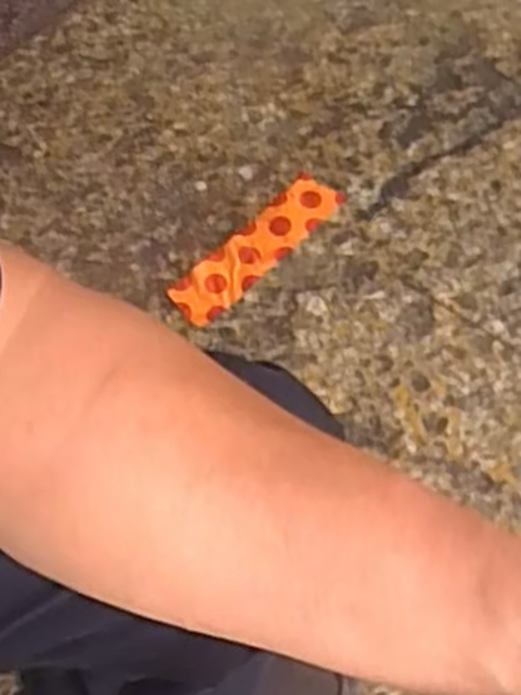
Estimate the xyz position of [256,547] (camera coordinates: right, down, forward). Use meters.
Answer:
(-0.001, 0.061, 0.285)

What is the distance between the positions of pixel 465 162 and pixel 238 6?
385 mm

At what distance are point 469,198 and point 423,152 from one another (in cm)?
7.8

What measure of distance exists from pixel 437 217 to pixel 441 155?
0.09 meters

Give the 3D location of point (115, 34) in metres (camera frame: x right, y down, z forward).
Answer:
(-0.186, -0.400, 1.112)

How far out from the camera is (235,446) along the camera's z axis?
295mm

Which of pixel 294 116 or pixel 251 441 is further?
pixel 294 116

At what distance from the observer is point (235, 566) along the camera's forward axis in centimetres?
28.9

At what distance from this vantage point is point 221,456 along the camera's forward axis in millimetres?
293

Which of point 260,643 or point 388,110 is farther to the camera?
point 388,110

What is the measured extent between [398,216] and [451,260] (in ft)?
0.26

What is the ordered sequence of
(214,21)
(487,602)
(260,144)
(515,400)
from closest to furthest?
(487,602) → (515,400) → (260,144) → (214,21)

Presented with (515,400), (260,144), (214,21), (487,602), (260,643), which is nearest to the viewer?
(487,602)

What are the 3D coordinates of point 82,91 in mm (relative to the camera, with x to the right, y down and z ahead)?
(-217, -312, 1066)

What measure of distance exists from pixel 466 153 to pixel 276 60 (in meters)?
0.27

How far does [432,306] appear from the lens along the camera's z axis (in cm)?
90.7

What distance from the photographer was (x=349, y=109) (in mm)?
1035

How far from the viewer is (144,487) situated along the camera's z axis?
0.953 ft

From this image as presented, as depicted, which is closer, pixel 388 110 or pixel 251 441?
pixel 251 441

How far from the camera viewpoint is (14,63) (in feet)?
3.56

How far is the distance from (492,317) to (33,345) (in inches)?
26.38

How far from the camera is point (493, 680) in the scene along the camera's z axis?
0.914 feet

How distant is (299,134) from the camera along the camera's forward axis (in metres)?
1.02
